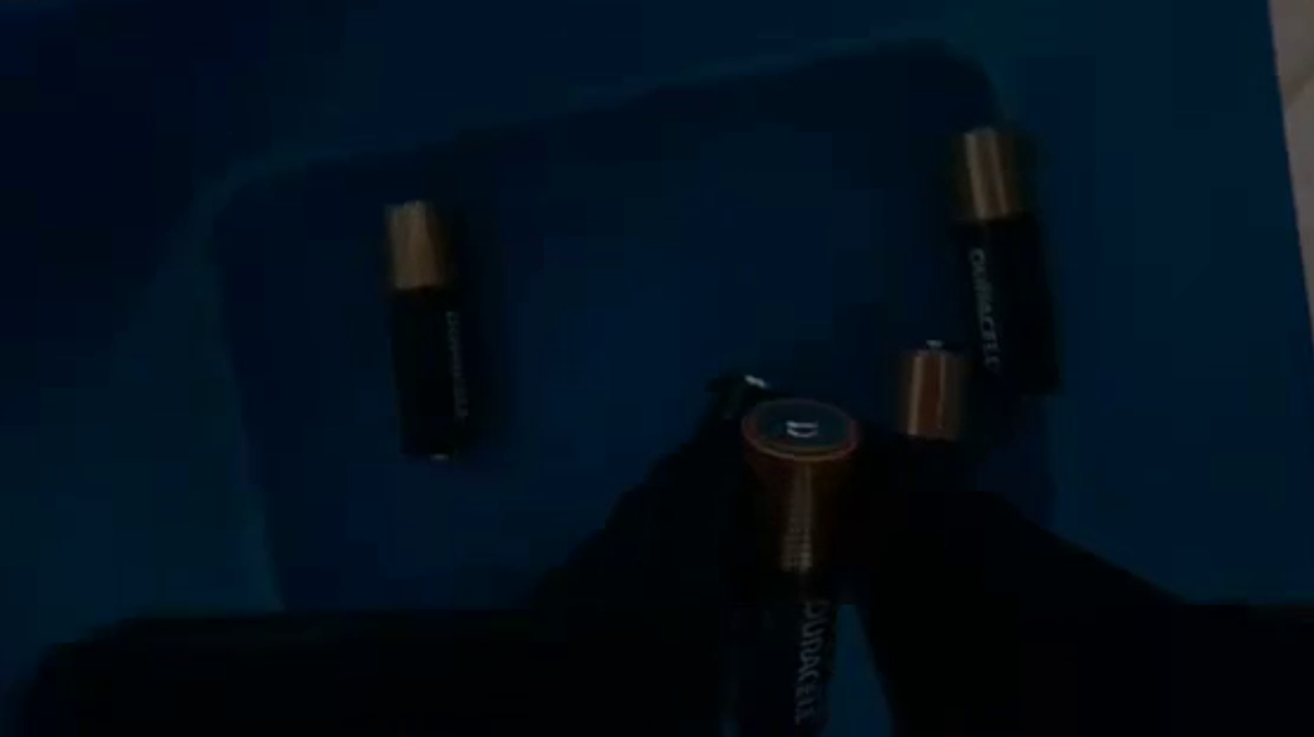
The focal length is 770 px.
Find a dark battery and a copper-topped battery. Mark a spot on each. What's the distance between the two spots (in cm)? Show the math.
Dark battery: pixel (426, 320), depth ~ 14.6 cm
Copper-topped battery: pixel (989, 168), depth ~ 13.5 cm
Offset in the image plane ~ 10.7 cm
Depth offset = 14.6 - 13.5 = 1.1 cm
Total distance = sqrt(offset in the image plane**2 + depth offset**2) = sqrt(10.7**2 + 1.1**2) = 10.8 cm
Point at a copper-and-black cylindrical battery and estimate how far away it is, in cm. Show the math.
Position in the image: (1015, 357)
Edge pixels: (988, 127), (1019, 392)
Size in the image = sqrt((1019 - 988)**2 + (392 - 127)**2) = 267 px
Real size ~ 4.8 cm
Depth = focal length * real size / size in the image = 770 * 4.8 / 267 = 13.8 cm
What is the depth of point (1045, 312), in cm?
13.8
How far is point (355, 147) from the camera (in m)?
0.151
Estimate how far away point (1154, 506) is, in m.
0.141
